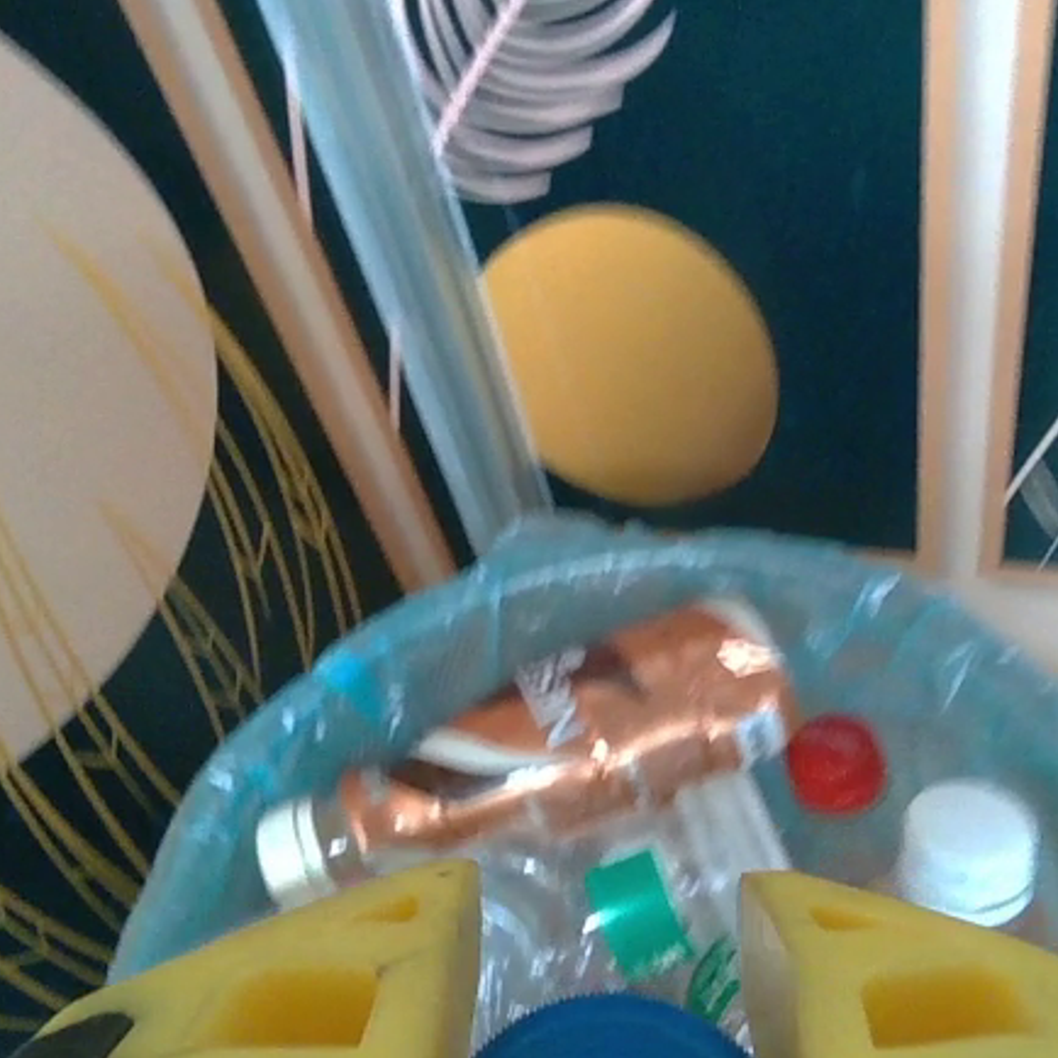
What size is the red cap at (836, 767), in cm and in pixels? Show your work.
Physical size ≈ 3.1 cm
Edge pixels: (818, 717), (854, 813)
Size in pixels = sqrt((854 - 818)^2 + (813 - 717)^2) = 103 px
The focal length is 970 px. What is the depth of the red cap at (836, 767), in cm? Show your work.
Distance = focal length * physical size / size in pixels = 970 * 3.1 / 103 = 29.2 cm
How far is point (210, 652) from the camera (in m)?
0.405
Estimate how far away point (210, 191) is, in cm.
37.9
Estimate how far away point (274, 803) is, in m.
0.283
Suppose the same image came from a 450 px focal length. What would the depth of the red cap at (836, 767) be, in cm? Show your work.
Distance = focal length * physical size / size in pixels = 450 * 3.1 / 103 = 13.5 cm
